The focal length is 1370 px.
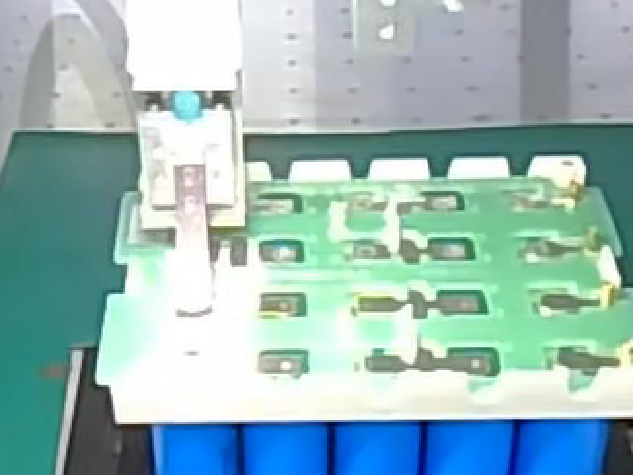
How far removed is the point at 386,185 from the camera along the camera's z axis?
28.49 inches

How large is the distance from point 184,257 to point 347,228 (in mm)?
93

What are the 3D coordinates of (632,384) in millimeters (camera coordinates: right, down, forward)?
(135, 63, 600)

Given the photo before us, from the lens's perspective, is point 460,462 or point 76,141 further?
point 76,141

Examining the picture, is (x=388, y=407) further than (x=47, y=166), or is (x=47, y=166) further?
(x=47, y=166)

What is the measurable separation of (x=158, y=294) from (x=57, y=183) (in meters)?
0.385

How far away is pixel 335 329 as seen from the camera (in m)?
0.633

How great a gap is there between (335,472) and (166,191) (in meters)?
0.154

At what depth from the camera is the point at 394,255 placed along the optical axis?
68.7cm

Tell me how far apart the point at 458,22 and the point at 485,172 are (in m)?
0.500

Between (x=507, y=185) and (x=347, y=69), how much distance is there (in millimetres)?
452

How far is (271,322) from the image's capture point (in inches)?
25.10

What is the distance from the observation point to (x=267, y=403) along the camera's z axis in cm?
59.8

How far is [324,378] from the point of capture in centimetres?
60.0

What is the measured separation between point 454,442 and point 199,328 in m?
0.128

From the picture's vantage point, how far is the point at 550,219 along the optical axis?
70.3 cm

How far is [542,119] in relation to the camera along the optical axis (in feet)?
3.629

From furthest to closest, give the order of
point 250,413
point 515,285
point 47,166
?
point 47,166
point 515,285
point 250,413

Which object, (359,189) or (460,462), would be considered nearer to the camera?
(460,462)

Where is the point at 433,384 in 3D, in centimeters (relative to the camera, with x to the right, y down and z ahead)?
(5.0, 6.4, 60.1)

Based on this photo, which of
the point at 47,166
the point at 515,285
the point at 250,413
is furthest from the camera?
the point at 47,166

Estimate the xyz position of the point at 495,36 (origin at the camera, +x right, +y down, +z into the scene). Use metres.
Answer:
(0.156, -0.176, 1.201)

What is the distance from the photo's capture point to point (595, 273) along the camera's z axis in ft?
2.188
